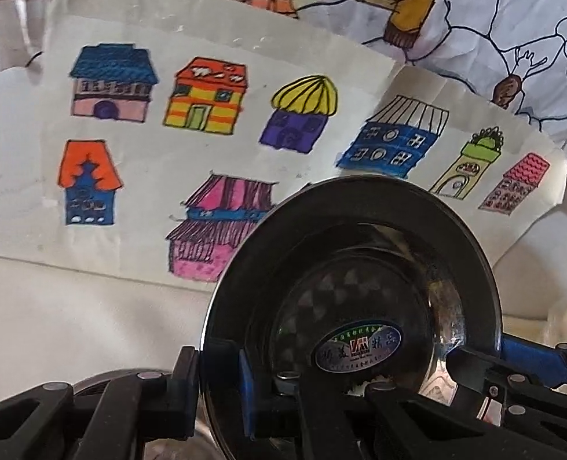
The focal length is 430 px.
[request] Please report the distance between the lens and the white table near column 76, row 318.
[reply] About 0.291 meters
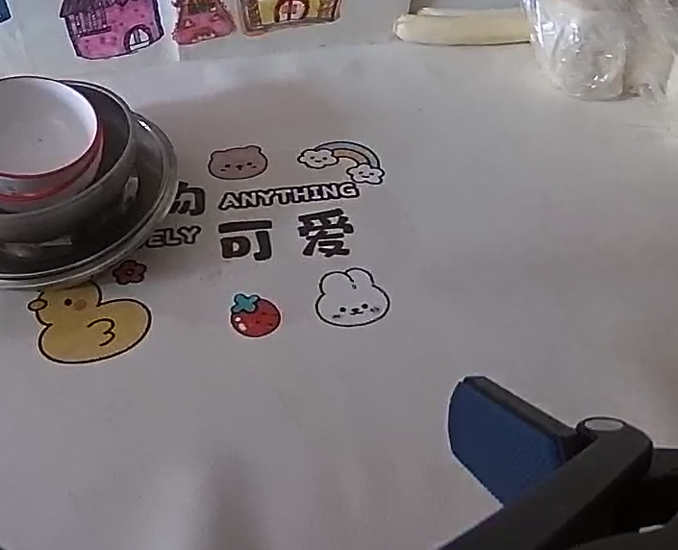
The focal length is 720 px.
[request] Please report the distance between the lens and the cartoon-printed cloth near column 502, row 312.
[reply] About 0.390 meters
